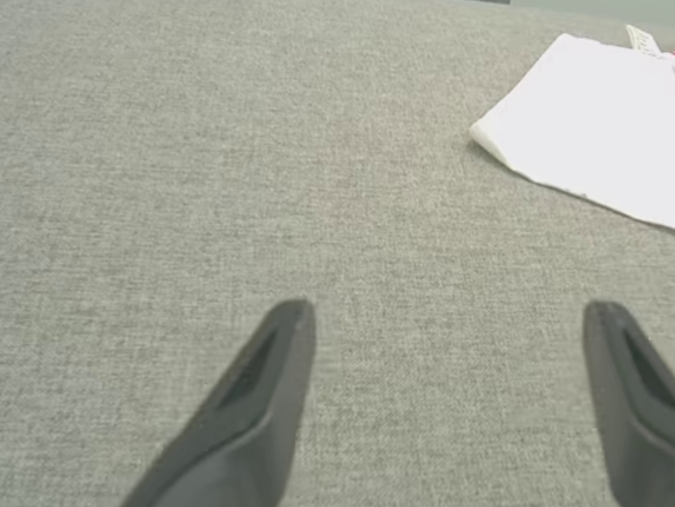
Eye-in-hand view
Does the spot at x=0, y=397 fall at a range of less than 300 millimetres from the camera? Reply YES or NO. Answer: YES.
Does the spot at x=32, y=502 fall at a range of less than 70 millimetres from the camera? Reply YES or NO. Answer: NO.
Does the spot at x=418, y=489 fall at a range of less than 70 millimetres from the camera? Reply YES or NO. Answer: NO.
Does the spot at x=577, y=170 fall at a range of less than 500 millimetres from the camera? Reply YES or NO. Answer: YES.
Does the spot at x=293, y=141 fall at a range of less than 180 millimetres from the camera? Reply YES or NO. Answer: NO.
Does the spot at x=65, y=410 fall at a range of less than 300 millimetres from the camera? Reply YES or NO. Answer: YES.
